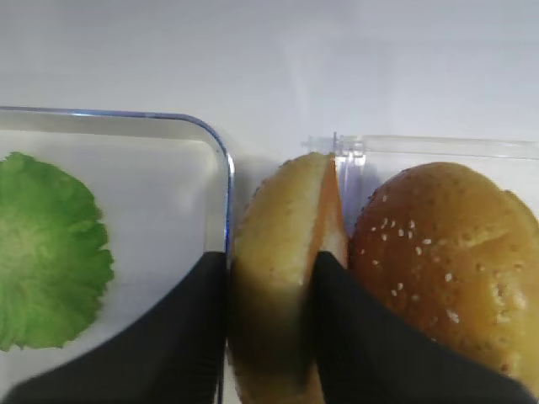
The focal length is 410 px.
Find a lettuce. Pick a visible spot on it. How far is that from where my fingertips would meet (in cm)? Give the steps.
Where the fingertips would meet: at (270, 273), depth ≈ 12.2 cm
Lettuce: at (55, 257), depth ≈ 24.5 cm
Forward = object depth - fingertip depth = 24.5 - 12.2 = 12.3 cm
Right of the fingertips ≈ -12.8 cm
Down from the fingertips ≈ 1.5 cm
Distance = sqrt(forward^2 + right^2 + down^2) = sqrt(12.3^2 + (-12.8)^2 + 1.5^2) = 17.8 cm
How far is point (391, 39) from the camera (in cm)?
21.1
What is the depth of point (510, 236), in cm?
12.1
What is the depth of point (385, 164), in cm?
21.4
